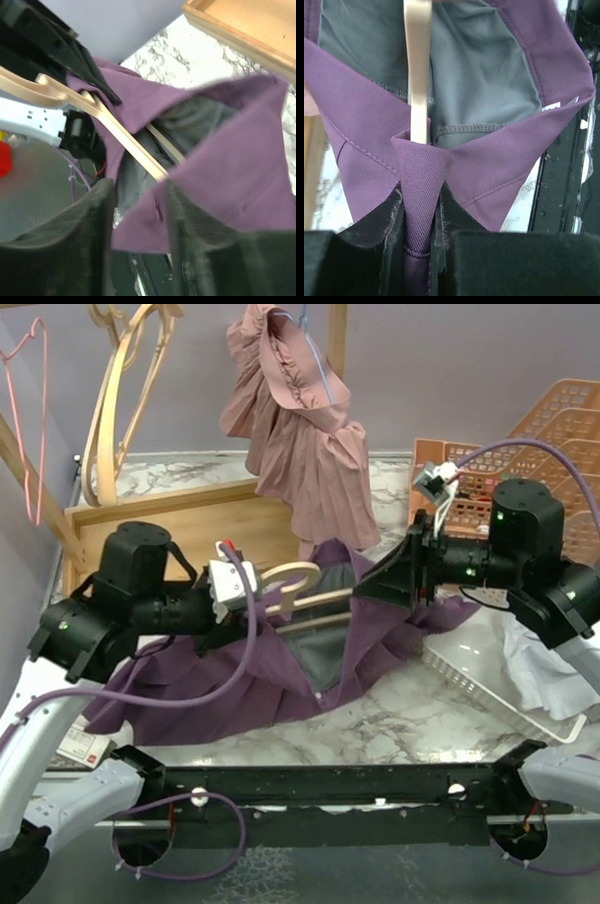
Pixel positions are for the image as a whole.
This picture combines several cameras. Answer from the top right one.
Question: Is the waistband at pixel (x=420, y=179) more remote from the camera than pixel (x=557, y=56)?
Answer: No

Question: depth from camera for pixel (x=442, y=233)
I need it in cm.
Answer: About 7.6 centimeters

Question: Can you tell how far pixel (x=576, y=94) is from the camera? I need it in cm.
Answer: About 20.2 centimeters

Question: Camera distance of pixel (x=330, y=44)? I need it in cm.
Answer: About 17.6 centimeters

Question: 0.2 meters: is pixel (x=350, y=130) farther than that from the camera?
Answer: No

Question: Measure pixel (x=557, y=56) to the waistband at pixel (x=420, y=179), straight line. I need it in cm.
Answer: About 15.6 centimeters

